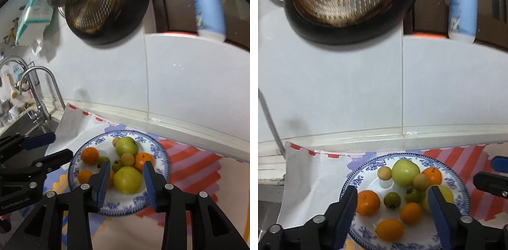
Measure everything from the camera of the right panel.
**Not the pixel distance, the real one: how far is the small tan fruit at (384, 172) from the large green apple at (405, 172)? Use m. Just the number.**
0.045

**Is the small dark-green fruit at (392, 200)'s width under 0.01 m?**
nope

